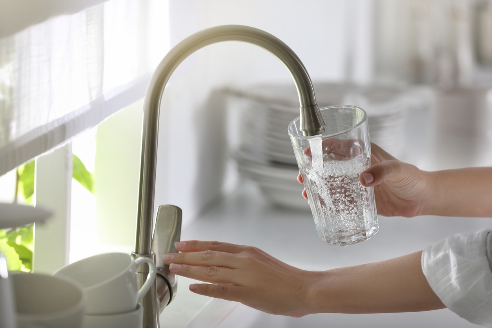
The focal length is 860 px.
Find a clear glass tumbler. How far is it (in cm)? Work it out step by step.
Location: (337, 174)
Endpoints: (328, 108), (347, 244)
Size in the image = sqrt((347 - 328)^2 + (244 - 108)^2) = 137 px
Actual size ≈ 14.6 cm
Depth = focal length * actual size / size in the image = 860 * 14.6 / 137 = 91.6 cm
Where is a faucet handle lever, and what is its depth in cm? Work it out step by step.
Location: (164, 247)
Endpoints: (161, 311), (168, 205)
Size in the image = sqrt((168 - 161)^2 + (311 - 205)^2) = 106 px
Actual size ≈ 11.8 cm
Depth = focal length * actual size / size in the image = 860 * 11.8 / 106 = 95.7 cm
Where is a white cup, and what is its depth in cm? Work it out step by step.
Location: (110, 281)
Endpoints: (53, 274), (150, 285)
Size in the image = sqrt((150 - 53)^2 + (285 - 274)^2) = 98 px
Actual size ≈ 9.1 cm
Depth = focal length * actual size / size in the image = 860 * 9.1 / 98 = 79.9 cm
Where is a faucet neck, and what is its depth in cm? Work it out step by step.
Location: (159, 90)
Endpoints: (135, 251), (275, 37)
Size in the image = sqrt((275 - 135)^2 + (251 - 37)^2) = 256 px
Actual size ≈ 25.0 cm
Depth = focal length * actual size / size in the image = 860 * 25.0 / 256 = 84.0 cm
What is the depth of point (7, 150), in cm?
81.6
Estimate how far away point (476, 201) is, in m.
1.105
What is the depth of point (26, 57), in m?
0.835
